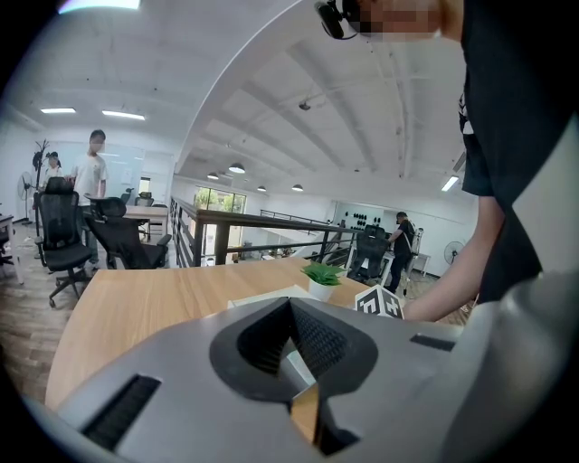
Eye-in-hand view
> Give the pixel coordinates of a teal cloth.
Teal cloth not visible
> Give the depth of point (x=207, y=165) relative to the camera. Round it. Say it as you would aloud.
Five hundred sixty-five centimetres
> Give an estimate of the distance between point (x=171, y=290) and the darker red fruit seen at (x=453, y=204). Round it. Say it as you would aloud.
No darker red fruit in view
